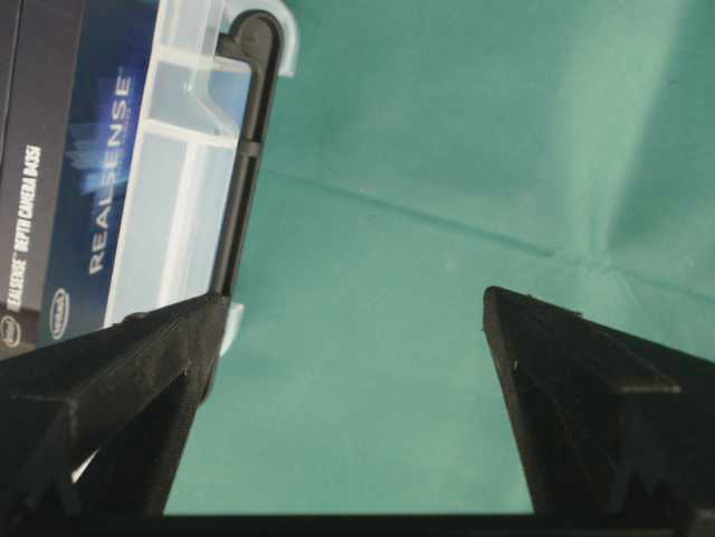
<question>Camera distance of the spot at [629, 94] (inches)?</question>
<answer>13.7 in</answer>
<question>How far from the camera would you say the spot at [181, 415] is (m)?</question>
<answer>0.137 m</answer>
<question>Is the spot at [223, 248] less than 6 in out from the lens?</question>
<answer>no</answer>
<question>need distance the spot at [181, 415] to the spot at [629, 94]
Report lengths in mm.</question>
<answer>290 mm</answer>
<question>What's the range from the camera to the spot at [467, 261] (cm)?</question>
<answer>37.2 cm</answer>
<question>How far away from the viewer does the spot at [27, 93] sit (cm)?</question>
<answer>24.8 cm</answer>
